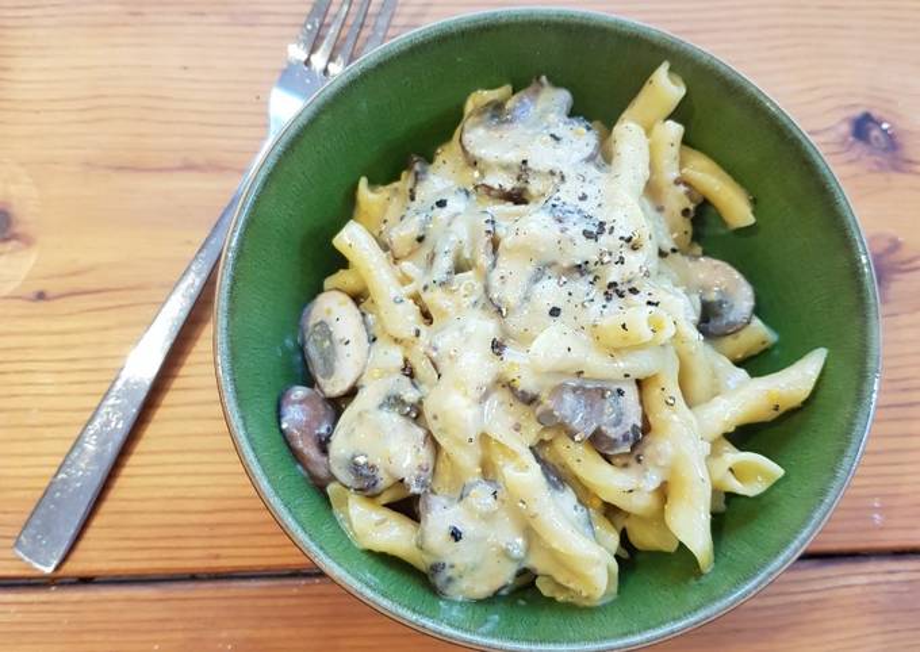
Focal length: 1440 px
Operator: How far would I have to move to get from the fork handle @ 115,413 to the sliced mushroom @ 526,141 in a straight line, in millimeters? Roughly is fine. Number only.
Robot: 143
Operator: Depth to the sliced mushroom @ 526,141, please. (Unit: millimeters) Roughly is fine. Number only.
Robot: 401
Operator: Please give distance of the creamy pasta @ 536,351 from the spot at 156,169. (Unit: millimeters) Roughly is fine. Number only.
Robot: 153
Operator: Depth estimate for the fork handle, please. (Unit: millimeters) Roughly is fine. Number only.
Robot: 418
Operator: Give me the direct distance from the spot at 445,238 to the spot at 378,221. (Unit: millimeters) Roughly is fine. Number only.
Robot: 34
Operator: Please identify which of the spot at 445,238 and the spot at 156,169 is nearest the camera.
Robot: spot at 445,238
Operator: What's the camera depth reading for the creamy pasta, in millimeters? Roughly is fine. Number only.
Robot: 366
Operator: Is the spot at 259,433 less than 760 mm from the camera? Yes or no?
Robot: yes
